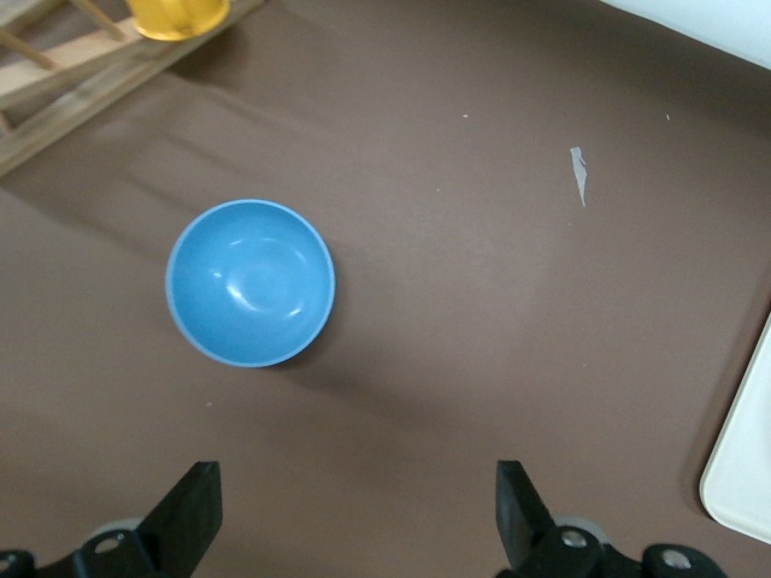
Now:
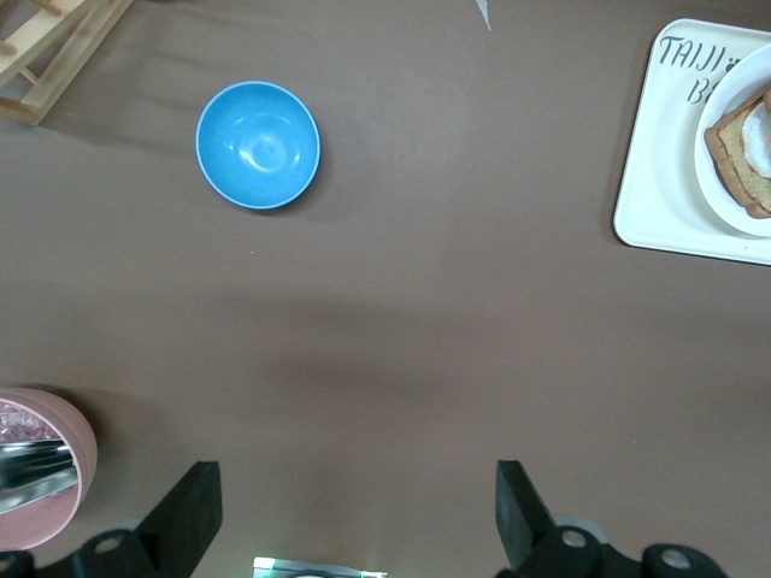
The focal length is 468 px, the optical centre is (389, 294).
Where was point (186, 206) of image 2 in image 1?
[143, 324]
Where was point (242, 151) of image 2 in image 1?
[231, 279]
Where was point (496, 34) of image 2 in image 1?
[591, 212]
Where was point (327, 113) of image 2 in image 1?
[354, 255]
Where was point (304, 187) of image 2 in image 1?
[299, 348]
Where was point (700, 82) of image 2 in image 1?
out of view
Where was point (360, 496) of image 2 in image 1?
out of view
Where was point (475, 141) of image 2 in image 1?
[536, 335]
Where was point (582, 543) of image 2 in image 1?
on the gripper
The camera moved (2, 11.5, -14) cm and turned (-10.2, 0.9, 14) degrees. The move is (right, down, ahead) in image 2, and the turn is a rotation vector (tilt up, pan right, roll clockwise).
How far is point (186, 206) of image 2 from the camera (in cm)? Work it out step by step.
In image 1: (143, 324)
Lens distortion: small
Corrected for the turn = (143, 324) rotated by (10.2, -0.9, -14) degrees = (140, 301)
Shift in y = 301 − 206 = 95 px
Pixels from centre = 301 − 294 = 7 px
Depth = (focal length × move down − pixels from centre × move ahead) / shift = (468 × 11.5 − 7 × (-14)) / 95 = (5382 − (-98)) / 95 = 5480 / 95 = 57.7 cm
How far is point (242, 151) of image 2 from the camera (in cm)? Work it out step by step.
In image 1: (231, 279)
Lens distortion: small
Corrected for the turn = (231, 279) rotated by (10.2, -0.9, -14) degrees = (211, 236)
Shift in y = 236 − 151 = 85 px
Pixels from centre = 236 − 294 = -58 px
Depth = (focal length × move down − pixels from centre × move ahead) / shift = (468 × 11.5 − (-58) × (-14)) / 85 = (5382 − 812) / 85 = 4570 / 85 = 53.8 cm
